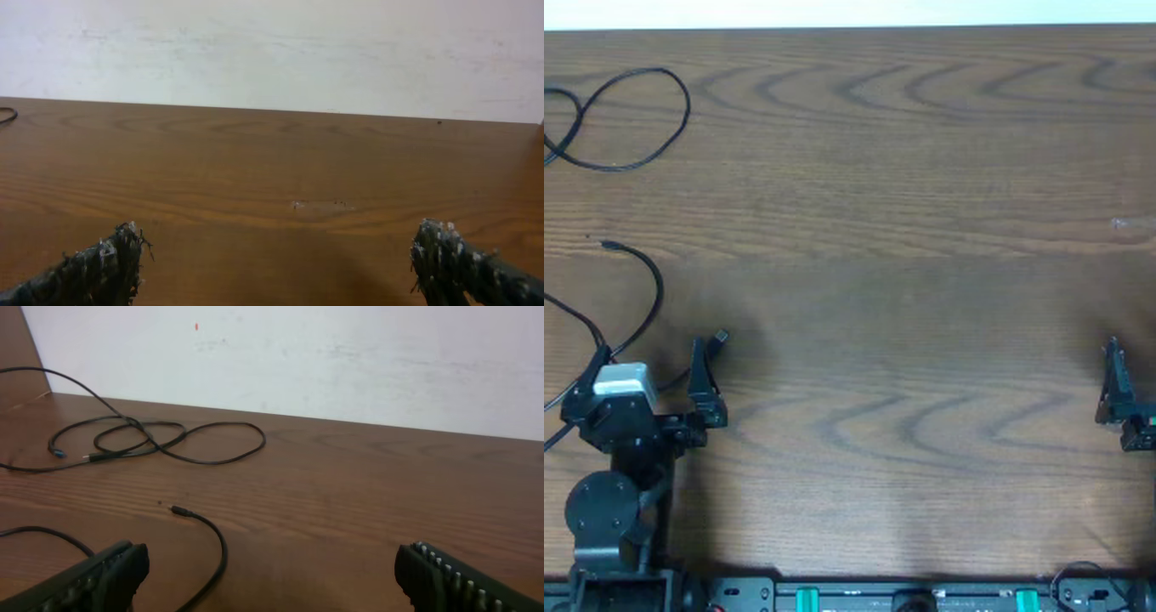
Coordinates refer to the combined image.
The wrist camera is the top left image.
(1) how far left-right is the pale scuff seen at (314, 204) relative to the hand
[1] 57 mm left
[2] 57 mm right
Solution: 2
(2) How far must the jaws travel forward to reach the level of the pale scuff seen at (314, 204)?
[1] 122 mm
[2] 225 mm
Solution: 2
